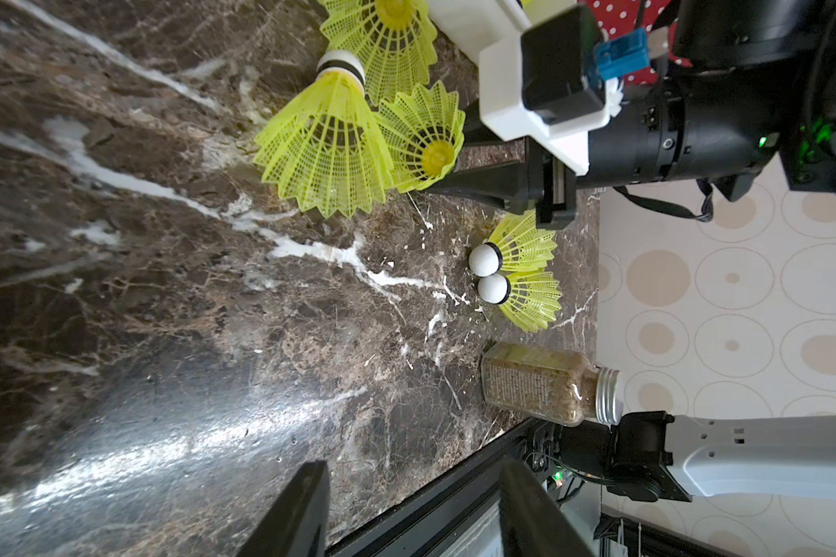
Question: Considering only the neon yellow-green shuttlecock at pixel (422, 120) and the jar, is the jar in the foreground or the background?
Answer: the background

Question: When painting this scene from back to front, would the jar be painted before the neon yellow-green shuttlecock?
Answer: yes

